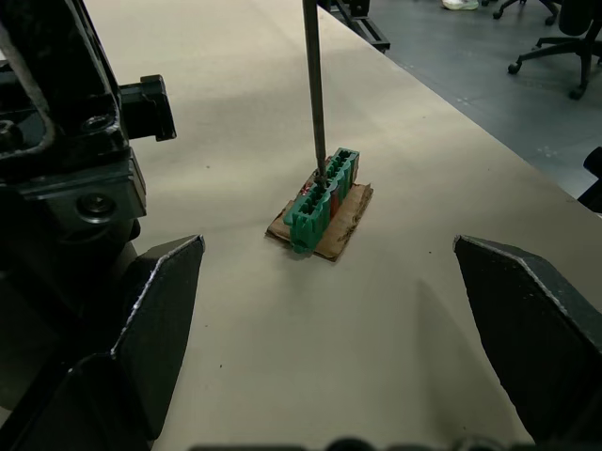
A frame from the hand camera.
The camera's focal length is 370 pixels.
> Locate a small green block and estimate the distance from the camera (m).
(x=322, y=201), 0.120 metres
